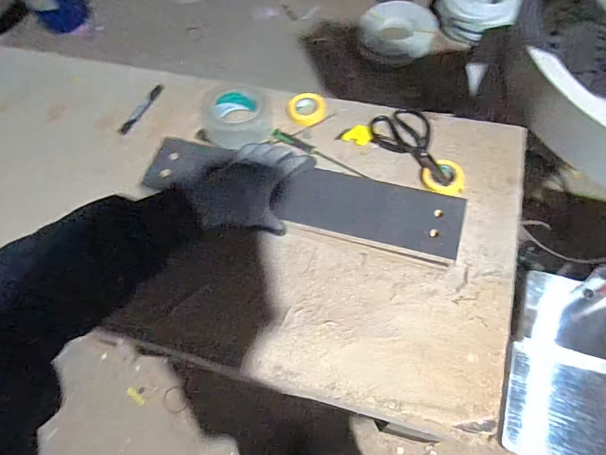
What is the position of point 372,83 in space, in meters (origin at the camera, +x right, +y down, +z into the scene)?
(0.366, -0.744, 2.081)

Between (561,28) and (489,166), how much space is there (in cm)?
38.8

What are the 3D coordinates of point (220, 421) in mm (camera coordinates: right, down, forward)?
(-278, 669, 1410)

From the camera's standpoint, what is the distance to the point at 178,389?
4.801ft

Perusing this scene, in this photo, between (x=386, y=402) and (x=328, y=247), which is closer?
(x=386, y=402)

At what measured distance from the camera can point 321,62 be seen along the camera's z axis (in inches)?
83.60

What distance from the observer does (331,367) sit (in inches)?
21.28

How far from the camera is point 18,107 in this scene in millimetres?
827

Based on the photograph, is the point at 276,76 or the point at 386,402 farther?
the point at 276,76

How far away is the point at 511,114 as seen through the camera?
0.782m

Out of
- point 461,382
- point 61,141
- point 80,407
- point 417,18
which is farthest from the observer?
point 417,18

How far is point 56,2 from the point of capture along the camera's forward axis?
83.73 inches

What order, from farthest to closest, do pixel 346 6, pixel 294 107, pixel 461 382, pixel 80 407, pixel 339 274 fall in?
pixel 346 6
pixel 80 407
pixel 294 107
pixel 339 274
pixel 461 382

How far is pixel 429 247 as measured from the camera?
0.525 m

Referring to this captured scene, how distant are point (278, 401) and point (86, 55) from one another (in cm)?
189.2

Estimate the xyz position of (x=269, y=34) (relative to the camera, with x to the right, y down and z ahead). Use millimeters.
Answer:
(-193, -1168, 2490)

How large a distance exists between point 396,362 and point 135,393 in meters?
1.211

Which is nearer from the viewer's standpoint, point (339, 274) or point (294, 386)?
point (294, 386)

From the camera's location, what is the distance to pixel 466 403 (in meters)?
0.494

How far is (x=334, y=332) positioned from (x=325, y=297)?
53 millimetres

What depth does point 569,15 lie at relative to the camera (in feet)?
2.520

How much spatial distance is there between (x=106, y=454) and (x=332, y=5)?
2472 millimetres

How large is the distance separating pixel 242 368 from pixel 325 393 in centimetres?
11.7
